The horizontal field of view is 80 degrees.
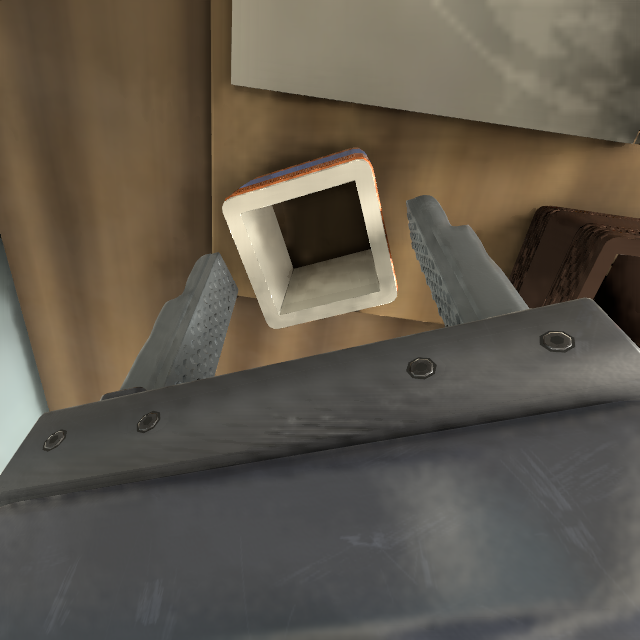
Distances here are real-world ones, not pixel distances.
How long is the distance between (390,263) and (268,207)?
7.3 cm

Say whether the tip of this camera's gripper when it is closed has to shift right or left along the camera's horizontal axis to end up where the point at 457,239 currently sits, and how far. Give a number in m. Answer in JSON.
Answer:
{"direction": "right", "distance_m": 0.042}

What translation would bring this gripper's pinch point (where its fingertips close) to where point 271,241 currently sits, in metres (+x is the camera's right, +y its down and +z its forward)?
(-0.021, -0.007, 0.022)

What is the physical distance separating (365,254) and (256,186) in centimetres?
7.4

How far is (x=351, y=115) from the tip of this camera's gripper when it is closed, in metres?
0.07

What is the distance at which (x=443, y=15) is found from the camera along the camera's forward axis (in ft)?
0.50

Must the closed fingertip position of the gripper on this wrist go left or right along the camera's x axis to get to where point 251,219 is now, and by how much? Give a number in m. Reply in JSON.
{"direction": "left", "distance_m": 0.026}

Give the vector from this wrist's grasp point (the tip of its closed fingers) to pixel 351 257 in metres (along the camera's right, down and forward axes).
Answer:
(0.018, -0.004, 0.044)

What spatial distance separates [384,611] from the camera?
0.04 m

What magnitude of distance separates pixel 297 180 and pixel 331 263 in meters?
0.07

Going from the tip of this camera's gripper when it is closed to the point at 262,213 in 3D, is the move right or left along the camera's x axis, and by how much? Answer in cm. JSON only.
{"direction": "left", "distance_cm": 2.4}

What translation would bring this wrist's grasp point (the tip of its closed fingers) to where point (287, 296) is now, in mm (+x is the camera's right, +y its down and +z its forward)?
(-13, 18, 22)

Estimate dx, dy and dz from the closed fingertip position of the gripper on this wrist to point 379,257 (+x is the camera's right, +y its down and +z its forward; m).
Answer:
(0.025, 0.005, -0.008)

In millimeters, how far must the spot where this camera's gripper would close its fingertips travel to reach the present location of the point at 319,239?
48

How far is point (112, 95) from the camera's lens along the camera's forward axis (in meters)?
0.19

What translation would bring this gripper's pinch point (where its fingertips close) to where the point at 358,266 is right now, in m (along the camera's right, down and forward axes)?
(0.020, 0.003, 0.030)

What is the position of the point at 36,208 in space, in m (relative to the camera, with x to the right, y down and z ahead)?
(-0.161, -0.063, 0.215)

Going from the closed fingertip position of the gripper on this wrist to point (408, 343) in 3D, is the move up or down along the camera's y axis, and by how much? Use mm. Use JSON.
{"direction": "down", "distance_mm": 33}

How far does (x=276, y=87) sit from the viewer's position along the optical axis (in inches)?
6.53

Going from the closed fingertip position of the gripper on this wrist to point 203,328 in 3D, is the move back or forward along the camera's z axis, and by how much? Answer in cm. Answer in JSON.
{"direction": "back", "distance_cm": 2.9}
